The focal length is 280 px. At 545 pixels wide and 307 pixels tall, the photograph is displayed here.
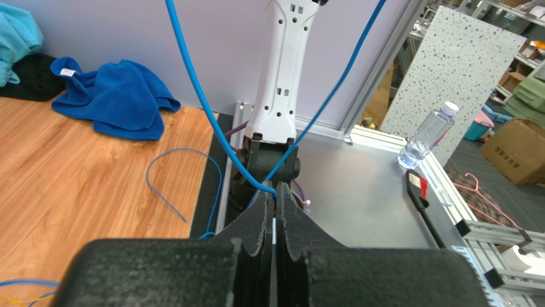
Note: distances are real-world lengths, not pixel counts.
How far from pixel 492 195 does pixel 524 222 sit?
0.28 m

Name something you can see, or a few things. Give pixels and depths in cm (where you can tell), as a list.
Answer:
- water bottle [425,136]
- blue cloth [115,96]: 50.9 cm
- blue cable [198,90]

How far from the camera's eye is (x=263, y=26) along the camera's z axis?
57.8 centimetres

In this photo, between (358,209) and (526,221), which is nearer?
(358,209)

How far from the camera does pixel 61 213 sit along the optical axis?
0.37 meters

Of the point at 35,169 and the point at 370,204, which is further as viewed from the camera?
the point at 370,204

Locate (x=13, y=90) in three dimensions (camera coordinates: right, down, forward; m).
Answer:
(-0.477, -0.120, 0.498)

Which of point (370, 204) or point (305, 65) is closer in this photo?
point (370, 204)

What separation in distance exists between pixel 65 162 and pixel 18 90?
20.1 centimetres

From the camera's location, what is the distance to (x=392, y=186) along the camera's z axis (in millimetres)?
636

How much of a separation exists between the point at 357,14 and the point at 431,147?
1.178 feet

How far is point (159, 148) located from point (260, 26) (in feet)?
1.06

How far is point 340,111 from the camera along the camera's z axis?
72.4 centimetres

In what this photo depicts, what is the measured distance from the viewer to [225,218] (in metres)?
0.44

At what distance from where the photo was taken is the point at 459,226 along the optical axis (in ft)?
1.92

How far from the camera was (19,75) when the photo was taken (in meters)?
0.52

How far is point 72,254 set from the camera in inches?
13.41

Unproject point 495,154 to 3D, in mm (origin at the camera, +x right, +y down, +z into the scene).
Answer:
(2246, -16, 2803)
